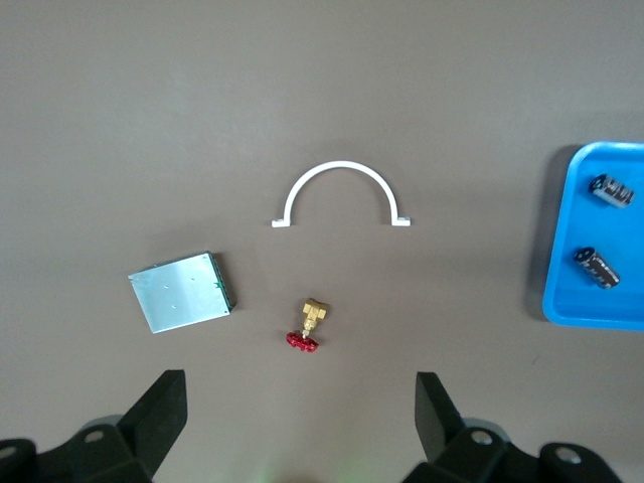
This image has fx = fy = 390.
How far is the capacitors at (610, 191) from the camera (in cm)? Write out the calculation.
True size ≈ 3.2 cm
Opposite edges: (605, 201), (618, 180)
Size in the image = √((618 - 605)² + (201 - 180)²) = 25 px
Depth = focal length × true size / size in the image = 390 × 3.2 / 25 = 49.9 cm
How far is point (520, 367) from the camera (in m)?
0.624
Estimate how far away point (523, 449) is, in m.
0.658
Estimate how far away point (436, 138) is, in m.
0.549
